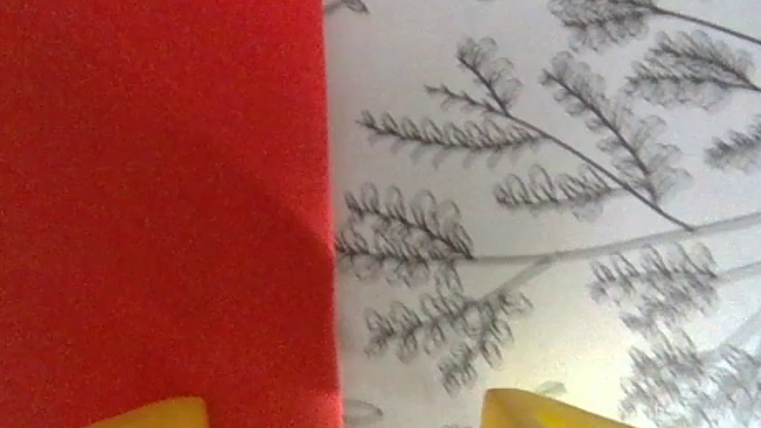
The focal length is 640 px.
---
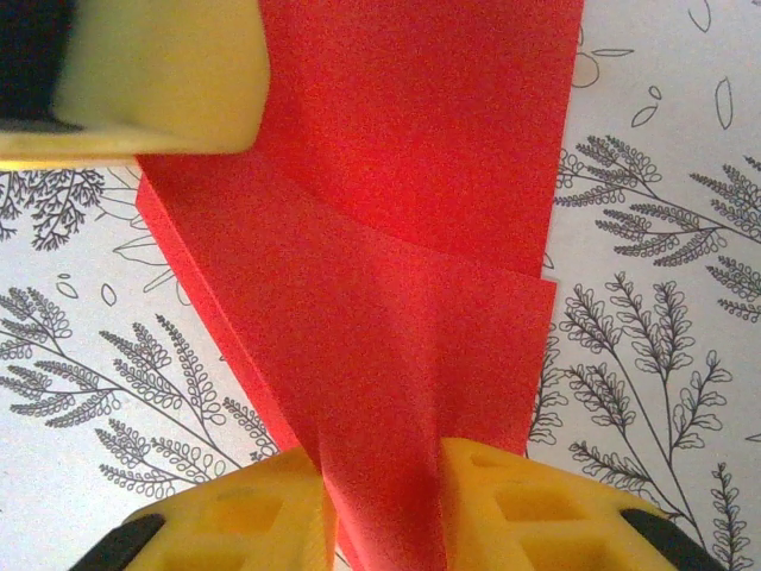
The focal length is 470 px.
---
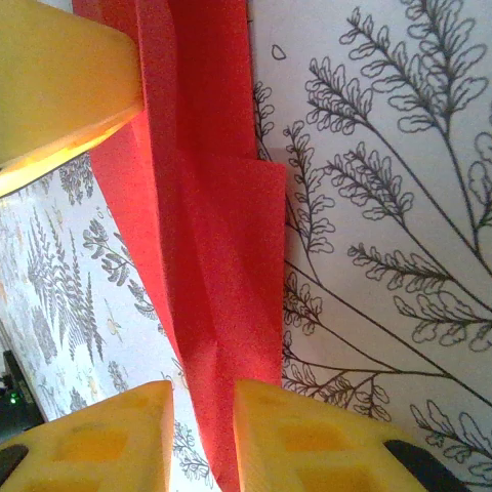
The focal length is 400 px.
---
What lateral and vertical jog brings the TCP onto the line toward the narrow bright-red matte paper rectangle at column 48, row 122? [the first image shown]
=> Left by 4.1 centimeters and up by 4.2 centimeters
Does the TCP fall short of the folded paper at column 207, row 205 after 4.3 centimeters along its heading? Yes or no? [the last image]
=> No
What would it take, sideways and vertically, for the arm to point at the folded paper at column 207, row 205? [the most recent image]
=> Right by 0.1 centimeters and up by 3.8 centimeters
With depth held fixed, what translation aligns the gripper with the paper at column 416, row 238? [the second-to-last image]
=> Right by 0.6 centimeters and up by 3.7 centimeters
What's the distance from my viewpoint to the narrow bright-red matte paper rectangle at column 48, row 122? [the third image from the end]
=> ~8.8 centimeters
